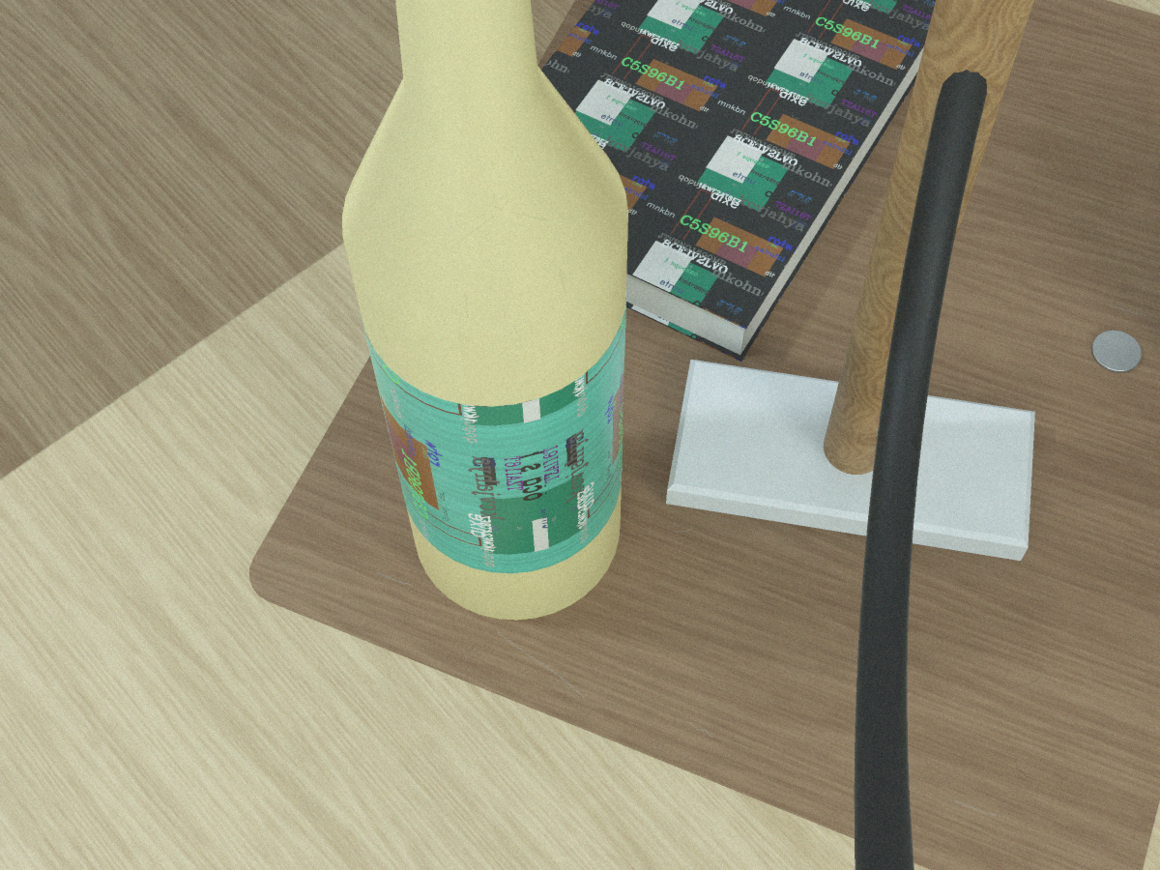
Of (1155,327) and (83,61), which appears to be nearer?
(1155,327)

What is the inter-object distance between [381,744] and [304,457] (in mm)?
118

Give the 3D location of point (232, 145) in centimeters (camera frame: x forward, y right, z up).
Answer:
(160.2, -35.4, 29.5)

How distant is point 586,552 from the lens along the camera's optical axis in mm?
536

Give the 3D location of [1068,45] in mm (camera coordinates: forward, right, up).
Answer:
(692, 215, 171)

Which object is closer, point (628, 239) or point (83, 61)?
point (628, 239)

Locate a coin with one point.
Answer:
(1116, 351)

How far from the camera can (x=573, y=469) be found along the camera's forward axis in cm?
47.8

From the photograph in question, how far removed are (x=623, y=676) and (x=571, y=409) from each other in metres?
0.140

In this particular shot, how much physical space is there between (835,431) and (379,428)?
0.173 metres

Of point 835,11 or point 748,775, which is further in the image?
point 835,11

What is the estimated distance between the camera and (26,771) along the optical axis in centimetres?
53.6

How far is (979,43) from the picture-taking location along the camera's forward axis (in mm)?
379

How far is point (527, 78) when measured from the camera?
0.361m

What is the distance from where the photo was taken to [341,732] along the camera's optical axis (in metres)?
0.542

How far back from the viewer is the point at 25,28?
5.524ft

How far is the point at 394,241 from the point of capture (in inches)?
15.42

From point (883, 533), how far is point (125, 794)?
0.283 m
